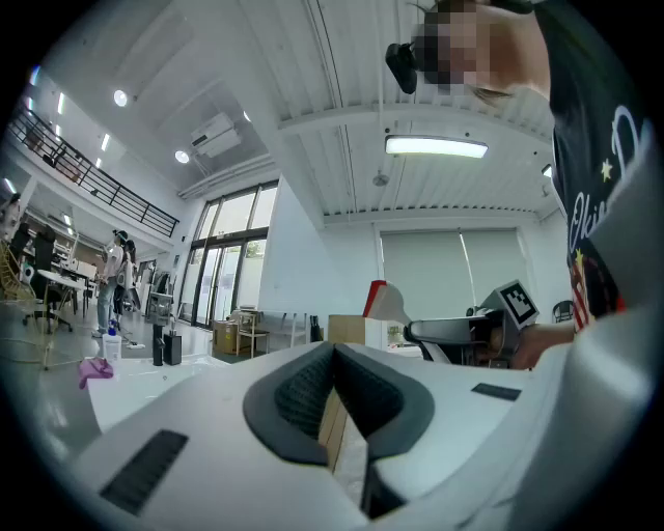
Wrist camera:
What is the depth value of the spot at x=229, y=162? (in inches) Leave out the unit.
161.6
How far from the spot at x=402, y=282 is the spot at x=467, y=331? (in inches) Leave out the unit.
106.0
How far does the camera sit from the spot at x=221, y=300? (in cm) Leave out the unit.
343.4
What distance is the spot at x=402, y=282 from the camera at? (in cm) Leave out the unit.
256.9
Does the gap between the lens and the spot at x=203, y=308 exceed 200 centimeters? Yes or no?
yes
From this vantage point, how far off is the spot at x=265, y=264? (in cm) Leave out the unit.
309.1
